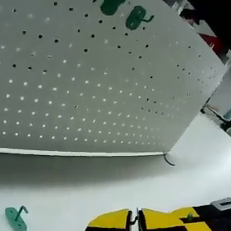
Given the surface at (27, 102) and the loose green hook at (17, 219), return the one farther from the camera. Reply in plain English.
Probably the surface at (27, 102).

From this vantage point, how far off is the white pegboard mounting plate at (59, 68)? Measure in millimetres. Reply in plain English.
It's about 257mm away.

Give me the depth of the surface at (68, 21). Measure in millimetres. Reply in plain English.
It's about 217mm away.

